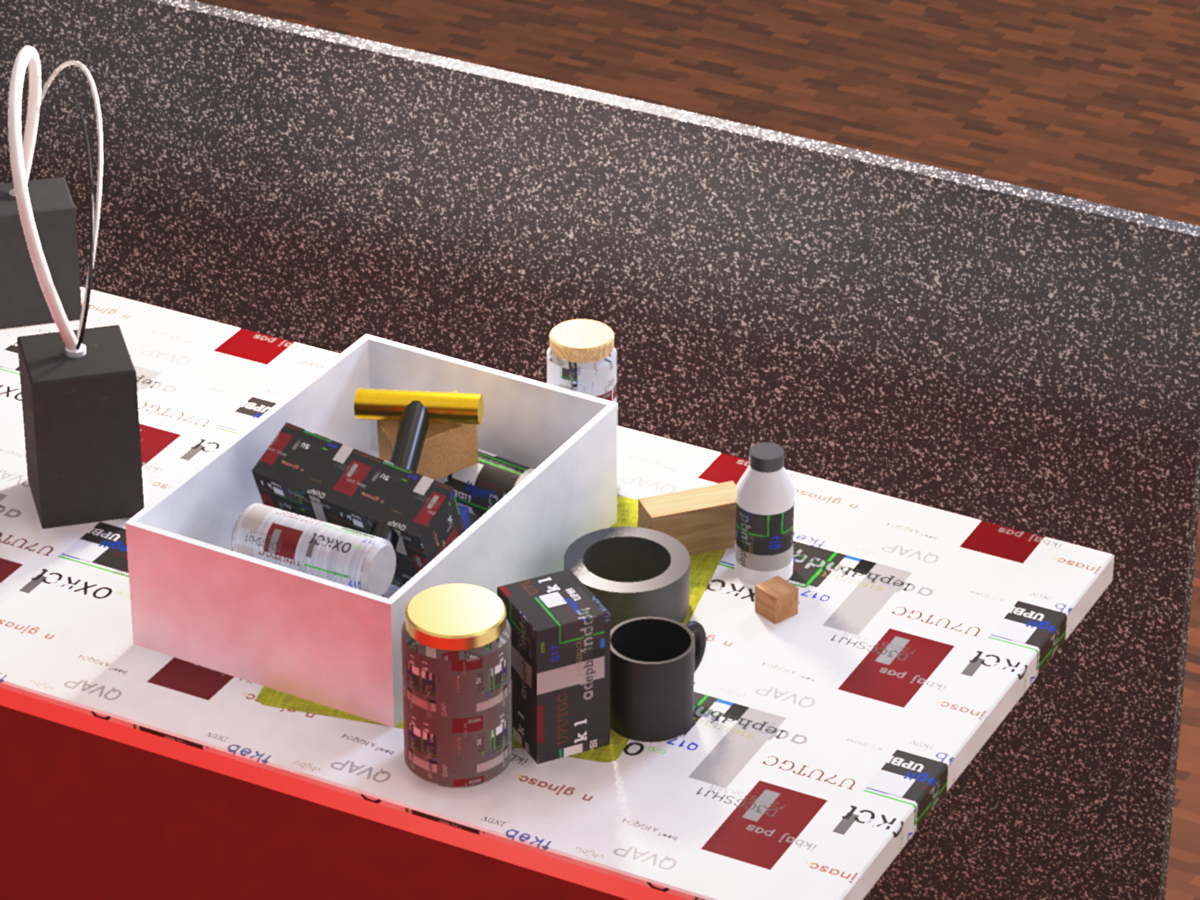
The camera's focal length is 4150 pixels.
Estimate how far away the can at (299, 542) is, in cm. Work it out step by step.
Real size ≈ 14.1 cm
Opposite edges: (236, 523), (394, 571)
Size in pixels = √((394 − 236)² + (571 − 523)²) = 165 px
Depth = focal length × real size / size in pixels = 4150 × 14.1 / 165 = 354.6 cm
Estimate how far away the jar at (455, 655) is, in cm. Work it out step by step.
Real size ≈ 16.3 cm
Opposite edges: (455, 584), (457, 787)
Size in pixels = √((457 − 455)² + (787 − 584)²) = 203 px
Depth = focal length × real size / size in pixels = 4150 × 16.3 / 203 = 333.2 cm
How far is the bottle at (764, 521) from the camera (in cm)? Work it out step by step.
Real size ≈ 12.5 cm
Opposite edges: (763, 581), (766, 442)
Size in pixels = √((766 − 763)² + (581 − 442)²) = 139 px
Depth = focal length × real size / size in pixels = 4150 × 12.5 / 139 = 373.2 cm
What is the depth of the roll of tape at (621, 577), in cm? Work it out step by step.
Real size ≈ 9.3 cm
Opposite edges: (582, 582), (689, 570)
Size in pixels = √((689 − 582)² + (582 − 570)²) = 108 px
Depth = focal length × real size / size in pixels = 4150 × 9.3 / 108 = 357.4 cm
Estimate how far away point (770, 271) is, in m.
3.921
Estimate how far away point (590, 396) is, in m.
3.659
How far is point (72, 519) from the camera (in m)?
3.694
